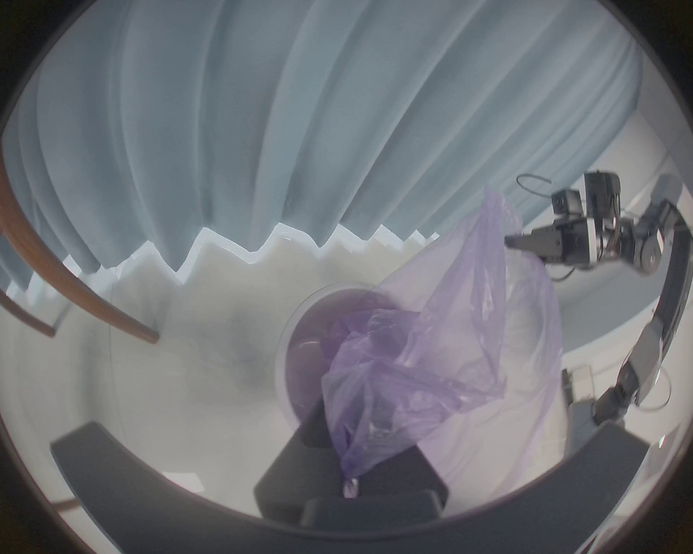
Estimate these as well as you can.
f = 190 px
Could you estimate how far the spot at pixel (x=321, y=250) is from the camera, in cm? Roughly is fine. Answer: 57 cm
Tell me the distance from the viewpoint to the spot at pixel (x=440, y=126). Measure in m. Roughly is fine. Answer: 0.31 m
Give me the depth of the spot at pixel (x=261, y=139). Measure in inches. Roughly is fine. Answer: 9 in
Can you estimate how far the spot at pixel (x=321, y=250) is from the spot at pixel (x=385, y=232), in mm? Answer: 331 mm
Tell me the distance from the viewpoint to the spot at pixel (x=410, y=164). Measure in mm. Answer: 397 mm
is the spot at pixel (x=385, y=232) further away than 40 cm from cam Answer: yes
